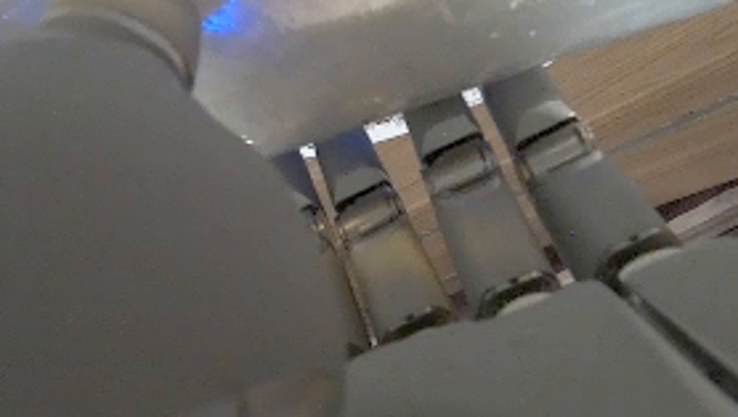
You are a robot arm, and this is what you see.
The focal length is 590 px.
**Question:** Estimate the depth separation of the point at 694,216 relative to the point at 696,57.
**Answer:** About 0.348 metres.

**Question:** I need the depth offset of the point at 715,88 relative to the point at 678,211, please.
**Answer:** About -0.311 metres.

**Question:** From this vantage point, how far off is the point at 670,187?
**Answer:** About 0.555 metres.

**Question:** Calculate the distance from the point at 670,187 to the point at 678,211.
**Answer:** About 0.106 metres.

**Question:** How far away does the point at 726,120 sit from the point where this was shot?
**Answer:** About 0.400 metres.

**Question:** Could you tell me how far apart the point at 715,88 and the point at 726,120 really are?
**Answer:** About 0.079 metres.

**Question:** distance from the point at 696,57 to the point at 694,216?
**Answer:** About 0.398 metres.

